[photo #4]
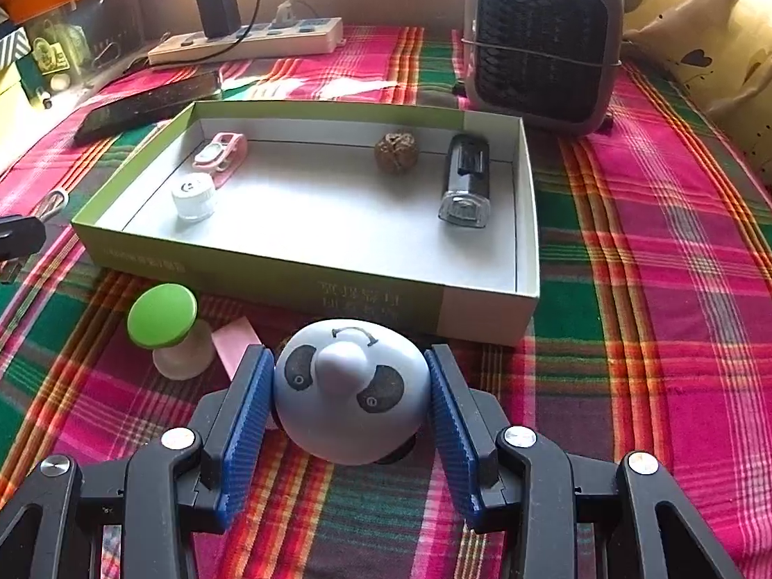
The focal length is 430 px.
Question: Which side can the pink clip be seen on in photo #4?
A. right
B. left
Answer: B.

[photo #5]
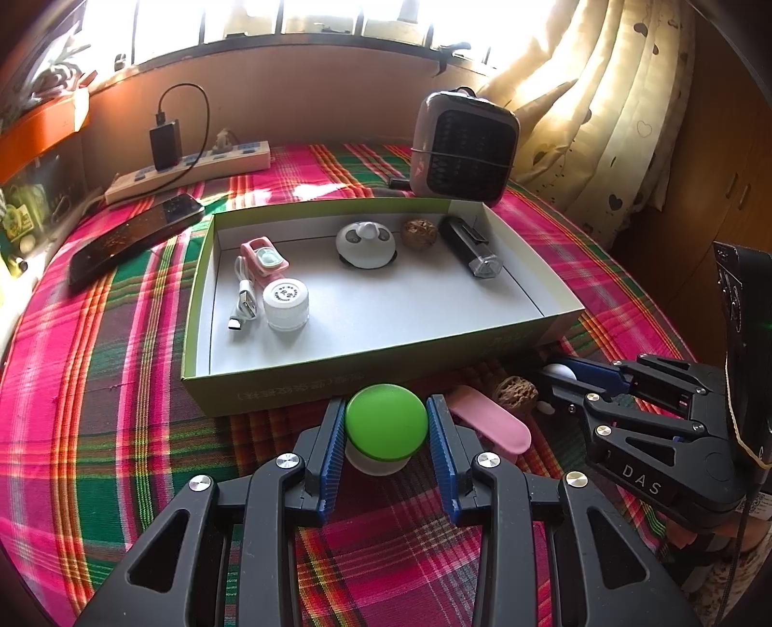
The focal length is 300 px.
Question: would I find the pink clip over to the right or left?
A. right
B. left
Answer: B.

